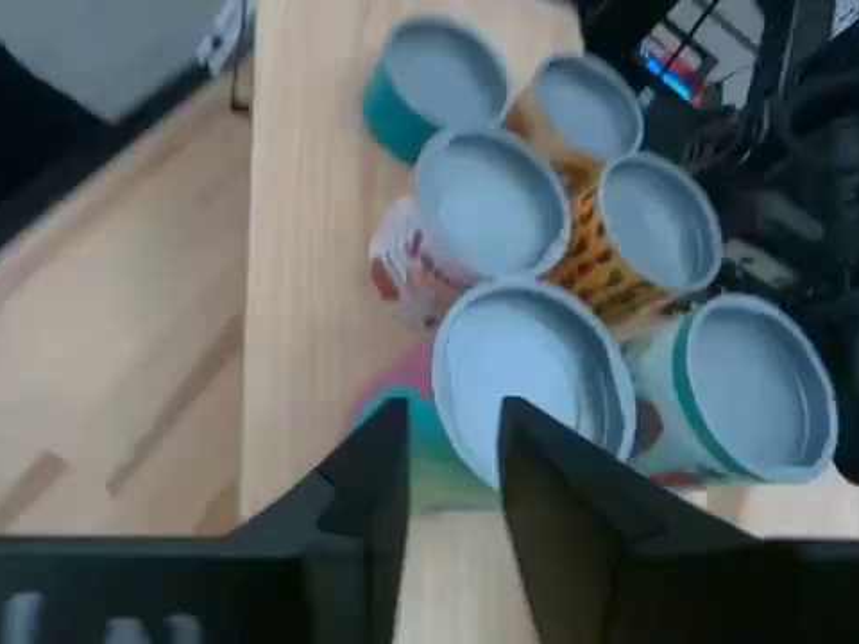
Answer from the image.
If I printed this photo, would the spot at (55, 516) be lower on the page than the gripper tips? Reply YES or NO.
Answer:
YES
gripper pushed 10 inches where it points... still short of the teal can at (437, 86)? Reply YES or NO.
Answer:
NO
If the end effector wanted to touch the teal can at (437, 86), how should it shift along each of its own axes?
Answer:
right: 0.1 inches; up: 2.5 inches; forward: 6.9 inches
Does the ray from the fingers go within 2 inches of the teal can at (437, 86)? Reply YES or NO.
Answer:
NO
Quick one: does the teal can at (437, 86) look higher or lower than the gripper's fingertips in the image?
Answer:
higher
